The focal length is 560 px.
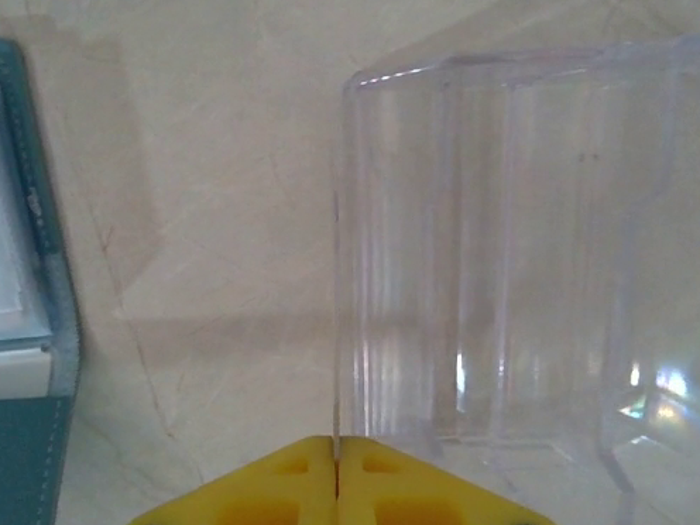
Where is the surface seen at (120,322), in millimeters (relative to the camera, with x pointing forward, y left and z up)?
(159, 67, -17)

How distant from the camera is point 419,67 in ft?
0.464

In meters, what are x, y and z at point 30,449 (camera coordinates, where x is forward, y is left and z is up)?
(0.141, 0.084, -0.049)

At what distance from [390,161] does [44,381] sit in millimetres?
115

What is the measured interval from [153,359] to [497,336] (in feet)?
0.328

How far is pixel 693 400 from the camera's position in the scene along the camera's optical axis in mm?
162

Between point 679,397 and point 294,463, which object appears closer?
point 294,463

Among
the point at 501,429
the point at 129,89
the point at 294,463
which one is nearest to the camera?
the point at 294,463

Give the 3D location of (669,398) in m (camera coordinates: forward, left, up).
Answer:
(0.162, -0.092, -0.039)

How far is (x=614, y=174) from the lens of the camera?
0.147 m

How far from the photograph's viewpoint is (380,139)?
0.146 metres

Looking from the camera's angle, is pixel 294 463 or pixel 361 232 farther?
pixel 361 232

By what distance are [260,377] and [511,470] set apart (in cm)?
8.0

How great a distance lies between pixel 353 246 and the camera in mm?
153

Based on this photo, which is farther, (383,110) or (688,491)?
(688,491)

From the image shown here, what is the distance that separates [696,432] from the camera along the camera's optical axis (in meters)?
0.165

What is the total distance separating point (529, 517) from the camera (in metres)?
0.066

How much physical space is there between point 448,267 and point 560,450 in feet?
0.218

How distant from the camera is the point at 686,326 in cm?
15.7

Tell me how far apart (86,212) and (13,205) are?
0.059 feet

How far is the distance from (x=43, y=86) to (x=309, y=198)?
0.077m

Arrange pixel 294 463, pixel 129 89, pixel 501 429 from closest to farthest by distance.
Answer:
pixel 294 463
pixel 129 89
pixel 501 429

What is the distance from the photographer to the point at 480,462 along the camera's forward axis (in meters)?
0.167
